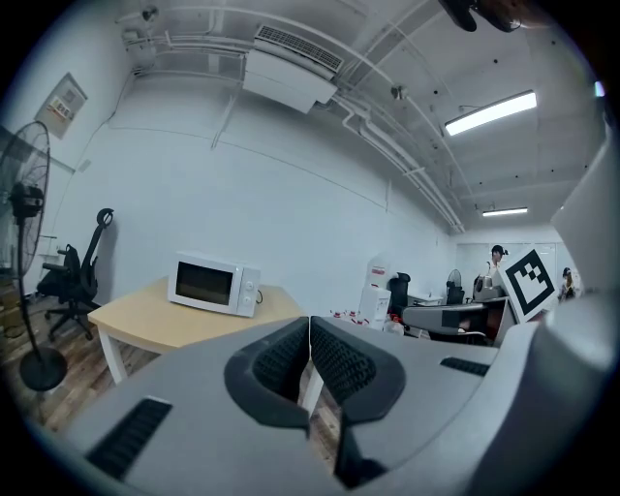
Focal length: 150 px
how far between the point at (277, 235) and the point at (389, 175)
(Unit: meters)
~2.60 m
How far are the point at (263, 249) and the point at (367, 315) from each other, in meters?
~1.75 m
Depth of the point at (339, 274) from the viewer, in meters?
~2.00 m
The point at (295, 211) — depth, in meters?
~1.76 m
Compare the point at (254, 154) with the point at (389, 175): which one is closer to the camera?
The point at (254, 154)
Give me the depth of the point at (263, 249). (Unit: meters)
~1.58 m
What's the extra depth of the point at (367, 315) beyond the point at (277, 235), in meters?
~0.36 m
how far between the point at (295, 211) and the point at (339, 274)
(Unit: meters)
~1.03 m
